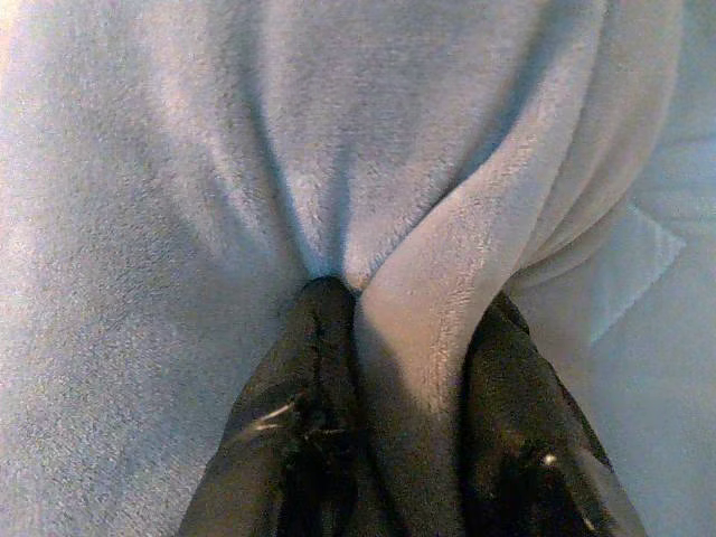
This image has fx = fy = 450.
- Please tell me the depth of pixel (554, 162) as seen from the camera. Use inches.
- Depth: 2.7 in.
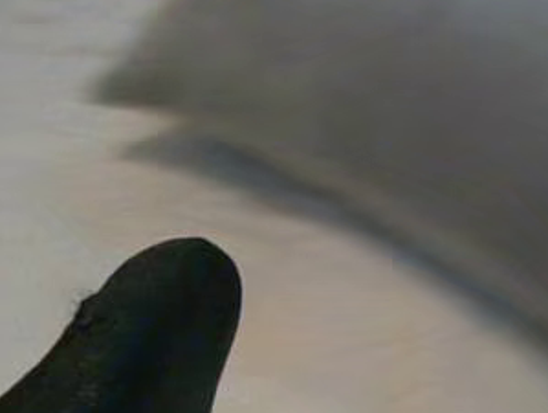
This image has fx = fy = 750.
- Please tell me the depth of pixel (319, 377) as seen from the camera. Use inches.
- Depth: 13.8 in.
